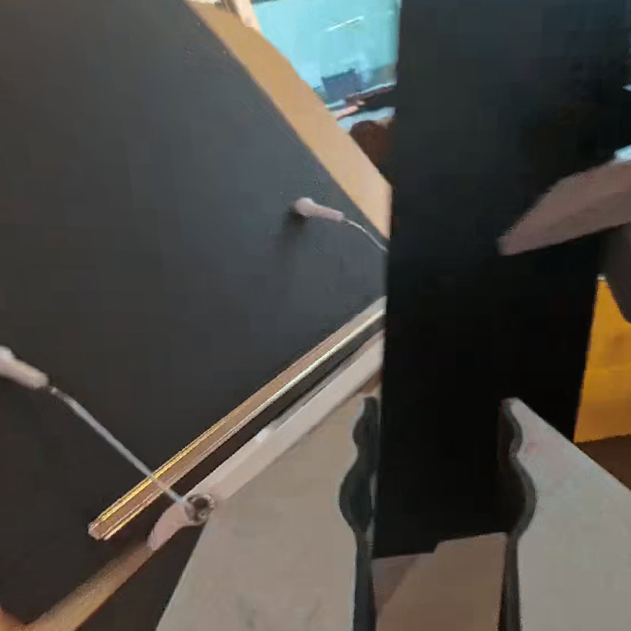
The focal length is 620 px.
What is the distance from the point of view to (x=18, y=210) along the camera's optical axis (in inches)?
11.84

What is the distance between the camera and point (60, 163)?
325mm

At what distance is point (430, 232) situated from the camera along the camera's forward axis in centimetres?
18.6

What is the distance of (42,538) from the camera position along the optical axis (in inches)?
9.00

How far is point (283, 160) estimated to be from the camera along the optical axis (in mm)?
402

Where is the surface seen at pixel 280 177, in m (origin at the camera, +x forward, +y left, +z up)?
(0.393, 0.015, 0.073)

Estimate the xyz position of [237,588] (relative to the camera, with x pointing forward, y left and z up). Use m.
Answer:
(0.080, 0.010, -0.037)

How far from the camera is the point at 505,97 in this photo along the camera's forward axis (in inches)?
7.37

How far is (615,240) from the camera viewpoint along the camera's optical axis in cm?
21.3

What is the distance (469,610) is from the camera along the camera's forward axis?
0.830 feet

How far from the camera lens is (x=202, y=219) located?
0.346m
